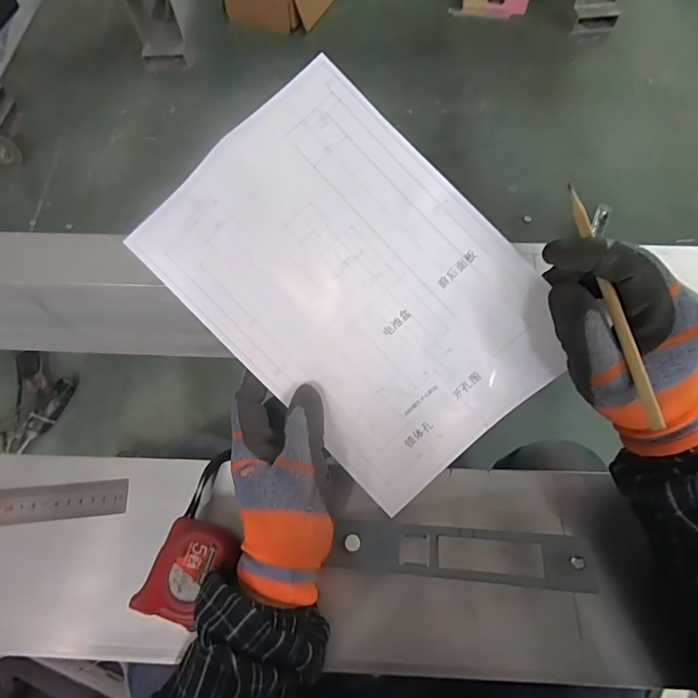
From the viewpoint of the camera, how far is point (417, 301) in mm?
332

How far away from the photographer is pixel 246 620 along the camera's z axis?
262mm

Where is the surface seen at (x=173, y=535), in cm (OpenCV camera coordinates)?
(-13.5, 14.4, 32.9)

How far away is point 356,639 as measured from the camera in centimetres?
32.7

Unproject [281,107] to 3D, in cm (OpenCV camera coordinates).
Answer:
(-5.0, -18.1, 31.8)

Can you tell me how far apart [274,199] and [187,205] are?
6.6 centimetres

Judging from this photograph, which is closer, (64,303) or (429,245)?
(429,245)

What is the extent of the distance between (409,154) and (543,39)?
5.493 ft

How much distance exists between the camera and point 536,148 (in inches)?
50.63

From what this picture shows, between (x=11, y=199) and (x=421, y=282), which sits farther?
(x=11, y=199)

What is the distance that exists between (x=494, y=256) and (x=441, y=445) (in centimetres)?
15.1

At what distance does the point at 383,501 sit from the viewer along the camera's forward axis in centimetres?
34.0

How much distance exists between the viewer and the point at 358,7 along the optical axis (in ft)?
4.900

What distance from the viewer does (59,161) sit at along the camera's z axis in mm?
1301

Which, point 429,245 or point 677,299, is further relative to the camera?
point 429,245

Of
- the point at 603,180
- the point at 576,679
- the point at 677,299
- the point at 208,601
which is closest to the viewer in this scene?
the point at 677,299

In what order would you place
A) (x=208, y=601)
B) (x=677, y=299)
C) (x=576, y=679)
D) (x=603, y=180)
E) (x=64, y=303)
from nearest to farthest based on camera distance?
(x=677, y=299) → (x=208, y=601) → (x=576, y=679) → (x=64, y=303) → (x=603, y=180)

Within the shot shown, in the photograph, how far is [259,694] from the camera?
255 millimetres

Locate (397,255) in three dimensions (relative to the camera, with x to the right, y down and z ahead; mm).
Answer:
(37, -72, 330)

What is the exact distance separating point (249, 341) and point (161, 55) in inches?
62.78

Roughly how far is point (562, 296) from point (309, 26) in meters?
1.696

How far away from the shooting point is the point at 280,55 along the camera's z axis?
1.537 meters

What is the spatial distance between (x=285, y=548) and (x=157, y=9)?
1.917 m
